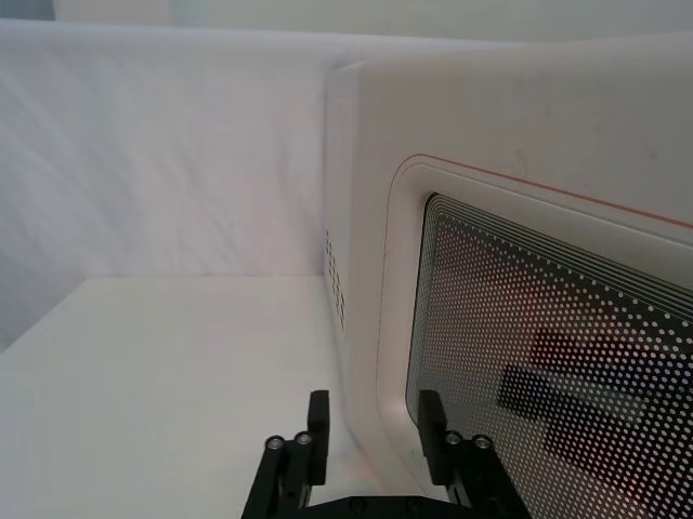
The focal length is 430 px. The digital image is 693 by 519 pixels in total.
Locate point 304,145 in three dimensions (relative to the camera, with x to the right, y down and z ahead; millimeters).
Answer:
(-53, -135, 505)

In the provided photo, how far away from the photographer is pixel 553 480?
14.7 centimetres

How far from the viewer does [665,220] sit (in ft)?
0.31

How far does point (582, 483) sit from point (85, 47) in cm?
55.5

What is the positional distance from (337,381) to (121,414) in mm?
175

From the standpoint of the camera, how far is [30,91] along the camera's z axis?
45.9 cm

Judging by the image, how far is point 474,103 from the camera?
14.6 cm

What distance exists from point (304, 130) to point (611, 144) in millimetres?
429

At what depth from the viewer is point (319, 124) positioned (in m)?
0.50

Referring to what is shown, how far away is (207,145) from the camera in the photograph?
0.50 meters

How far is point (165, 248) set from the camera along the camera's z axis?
1.791 ft

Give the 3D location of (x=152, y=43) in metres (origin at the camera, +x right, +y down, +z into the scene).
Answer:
(-0.209, -0.228, 0.449)

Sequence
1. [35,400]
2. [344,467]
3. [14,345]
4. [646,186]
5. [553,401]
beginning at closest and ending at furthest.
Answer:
[646,186] → [553,401] → [344,467] → [35,400] → [14,345]

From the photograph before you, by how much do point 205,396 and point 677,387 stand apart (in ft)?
1.09

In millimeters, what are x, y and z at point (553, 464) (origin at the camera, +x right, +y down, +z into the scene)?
(70, 71, 147)

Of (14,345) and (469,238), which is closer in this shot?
(469,238)

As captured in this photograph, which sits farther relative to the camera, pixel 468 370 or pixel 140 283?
pixel 140 283

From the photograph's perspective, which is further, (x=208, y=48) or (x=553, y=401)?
(x=208, y=48)

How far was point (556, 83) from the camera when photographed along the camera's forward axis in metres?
0.12

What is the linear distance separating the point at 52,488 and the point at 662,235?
0.35 m

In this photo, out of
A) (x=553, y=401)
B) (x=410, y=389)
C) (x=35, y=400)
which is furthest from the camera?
(x=35, y=400)

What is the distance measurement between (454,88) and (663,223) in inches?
3.42

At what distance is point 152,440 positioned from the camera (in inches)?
12.32
